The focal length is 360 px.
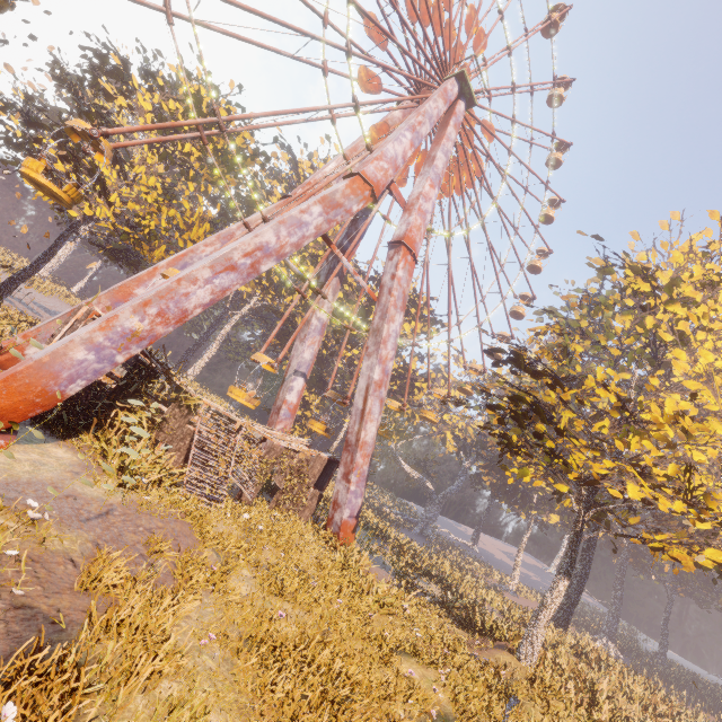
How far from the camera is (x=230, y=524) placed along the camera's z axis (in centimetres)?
1286

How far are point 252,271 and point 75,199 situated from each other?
6.39 meters

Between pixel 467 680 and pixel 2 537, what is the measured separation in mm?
11712

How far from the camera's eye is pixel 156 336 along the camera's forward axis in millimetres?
11281

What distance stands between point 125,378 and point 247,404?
5745 mm

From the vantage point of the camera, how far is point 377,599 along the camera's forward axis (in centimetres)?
1281

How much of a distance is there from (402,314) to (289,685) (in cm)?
1598

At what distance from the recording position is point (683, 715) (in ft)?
60.8

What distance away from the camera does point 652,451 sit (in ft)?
33.7

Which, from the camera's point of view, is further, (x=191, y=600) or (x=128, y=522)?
(x=128, y=522)

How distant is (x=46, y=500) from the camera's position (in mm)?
7859

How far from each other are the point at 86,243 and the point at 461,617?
7748cm

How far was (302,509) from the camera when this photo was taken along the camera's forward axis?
62.8 feet

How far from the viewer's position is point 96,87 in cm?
2172

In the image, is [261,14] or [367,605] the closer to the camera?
[367,605]

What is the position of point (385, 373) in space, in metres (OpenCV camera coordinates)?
(1.27, 0.68, 18.97)

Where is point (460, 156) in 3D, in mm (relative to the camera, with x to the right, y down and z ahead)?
(7847, -16094, 28375)

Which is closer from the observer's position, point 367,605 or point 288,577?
point 288,577

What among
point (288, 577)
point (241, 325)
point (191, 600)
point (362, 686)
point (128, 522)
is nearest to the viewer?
point (191, 600)

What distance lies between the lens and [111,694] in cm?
423

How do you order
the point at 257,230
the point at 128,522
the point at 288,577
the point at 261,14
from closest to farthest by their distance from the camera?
1. the point at 128,522
2. the point at 288,577
3. the point at 257,230
4. the point at 261,14

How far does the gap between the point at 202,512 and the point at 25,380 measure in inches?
236

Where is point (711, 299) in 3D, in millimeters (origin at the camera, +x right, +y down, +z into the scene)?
(13607, -2388, 14023)
